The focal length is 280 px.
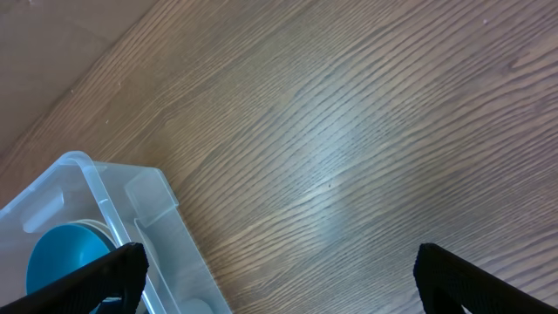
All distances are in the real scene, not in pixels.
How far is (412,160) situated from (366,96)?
9.4cm

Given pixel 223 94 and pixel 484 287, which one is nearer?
pixel 484 287

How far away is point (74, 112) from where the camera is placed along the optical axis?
0.492m

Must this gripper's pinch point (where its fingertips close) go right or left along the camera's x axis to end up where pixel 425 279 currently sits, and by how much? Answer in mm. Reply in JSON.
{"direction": "right", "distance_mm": 47}

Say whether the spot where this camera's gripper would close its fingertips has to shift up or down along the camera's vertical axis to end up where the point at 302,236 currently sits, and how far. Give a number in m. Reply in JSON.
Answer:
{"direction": "down", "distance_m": 0.071}

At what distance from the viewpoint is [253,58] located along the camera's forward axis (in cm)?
39.5

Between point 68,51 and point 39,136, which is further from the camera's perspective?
point 39,136

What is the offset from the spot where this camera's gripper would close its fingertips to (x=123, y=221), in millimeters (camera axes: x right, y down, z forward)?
(-163, 35, 206)

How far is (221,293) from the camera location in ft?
1.324

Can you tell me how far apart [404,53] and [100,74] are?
47.4cm

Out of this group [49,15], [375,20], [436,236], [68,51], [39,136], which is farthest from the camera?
[39,136]

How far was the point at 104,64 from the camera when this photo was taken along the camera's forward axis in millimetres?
474

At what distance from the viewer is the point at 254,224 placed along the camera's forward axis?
39.0cm

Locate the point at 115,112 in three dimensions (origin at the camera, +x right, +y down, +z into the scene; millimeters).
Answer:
(-266, -73, 465)

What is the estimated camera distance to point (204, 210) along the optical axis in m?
0.413

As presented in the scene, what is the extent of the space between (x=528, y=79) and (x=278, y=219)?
326 mm

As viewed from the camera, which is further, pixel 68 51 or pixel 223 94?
pixel 68 51

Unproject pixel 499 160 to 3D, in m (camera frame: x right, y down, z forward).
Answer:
(0.245, 0.005, 0.308)

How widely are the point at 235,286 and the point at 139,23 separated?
43.5 cm

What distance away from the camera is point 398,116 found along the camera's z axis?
339mm

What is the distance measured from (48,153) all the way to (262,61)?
432mm

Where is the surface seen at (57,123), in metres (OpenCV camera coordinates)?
(-0.394, -0.058, 0.504)

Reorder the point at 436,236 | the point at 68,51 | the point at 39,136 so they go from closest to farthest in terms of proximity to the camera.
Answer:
the point at 436,236 < the point at 68,51 < the point at 39,136

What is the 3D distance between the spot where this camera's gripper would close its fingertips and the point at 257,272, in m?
0.319

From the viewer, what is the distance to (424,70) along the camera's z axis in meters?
0.331

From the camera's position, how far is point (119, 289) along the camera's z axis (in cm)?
8.2

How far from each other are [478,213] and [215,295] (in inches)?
13.87
